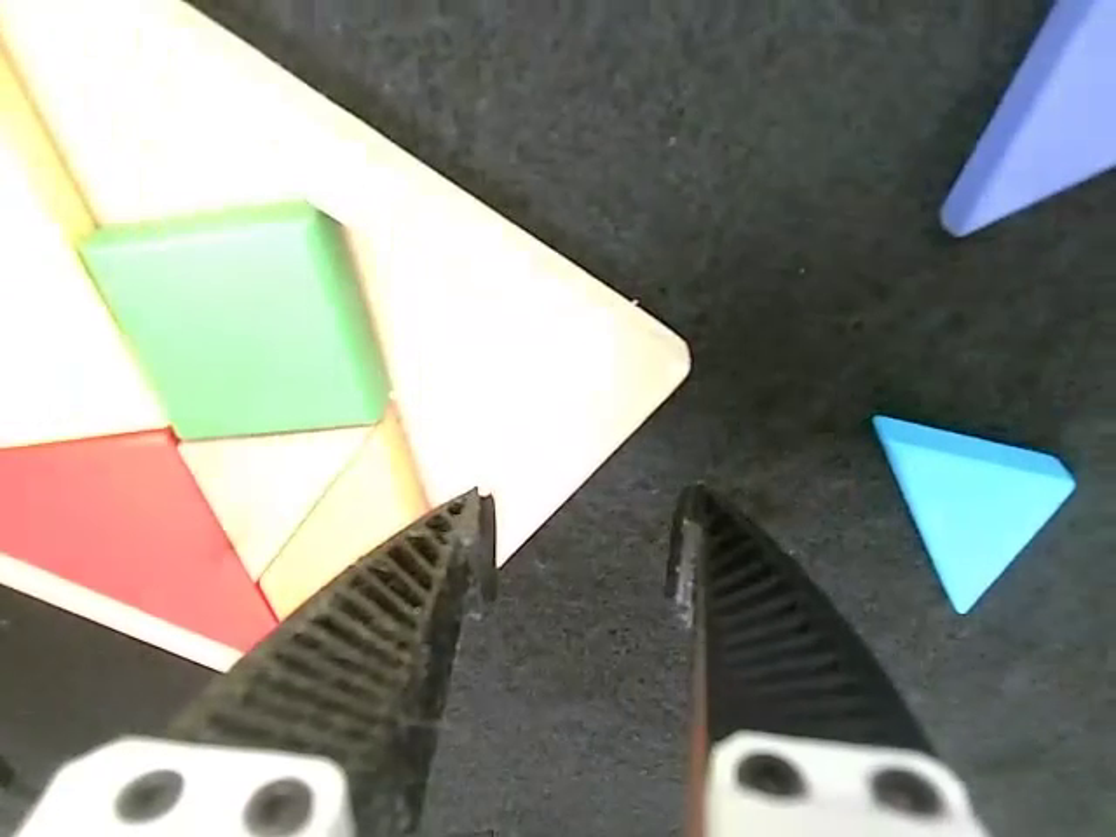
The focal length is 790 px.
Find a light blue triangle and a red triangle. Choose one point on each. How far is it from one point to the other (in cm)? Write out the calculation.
Light blue triangle: pixel (968, 497), depth ≈ 13.7 cm
Red triangle: pixel (105, 525), depth ≈ 15.2 cm
Difference across the image ≈ 15.7 cm
Depth difference = 15.2 - 13.7 = 1.5 cm
Total distance = √(difference across the image² + depth difference²) = √(15.7² + 1.5²) = 15.8 cm
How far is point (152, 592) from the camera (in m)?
0.163
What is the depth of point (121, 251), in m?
0.115
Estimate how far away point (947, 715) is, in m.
0.192
